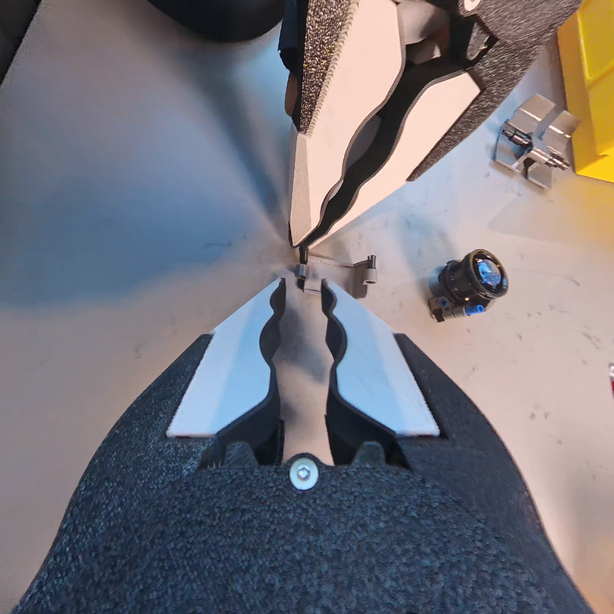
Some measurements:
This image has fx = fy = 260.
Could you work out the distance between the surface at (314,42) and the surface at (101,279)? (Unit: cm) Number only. 14.3
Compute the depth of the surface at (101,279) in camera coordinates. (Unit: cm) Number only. 13.8
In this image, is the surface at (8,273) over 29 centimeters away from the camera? No.
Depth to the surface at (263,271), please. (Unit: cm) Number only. 15.7
